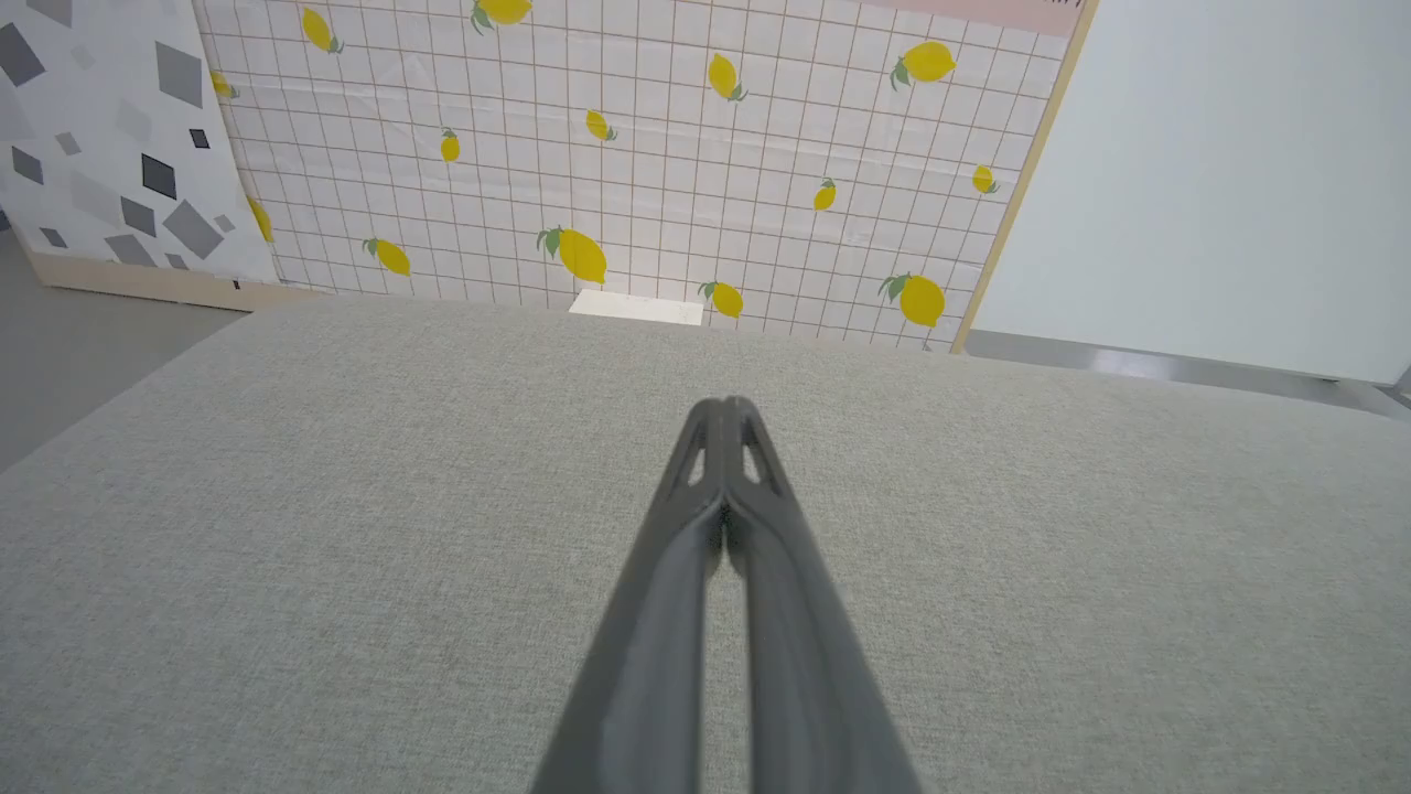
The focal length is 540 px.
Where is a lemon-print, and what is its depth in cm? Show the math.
Pixel: (928, 62)
Edges: (891, 74), (950, 54)
Size in pixels = √((950 − 891)² + (74 − 54)²) = 62 px
Actual size ≈ 8.3 cm
Distance from the camera = focal length × actual size ÷ size in pixels = 540 × 8.3 ÷ 62 = 72.3 cm
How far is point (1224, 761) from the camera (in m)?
0.19
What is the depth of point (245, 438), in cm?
28.2
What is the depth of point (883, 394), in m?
0.38
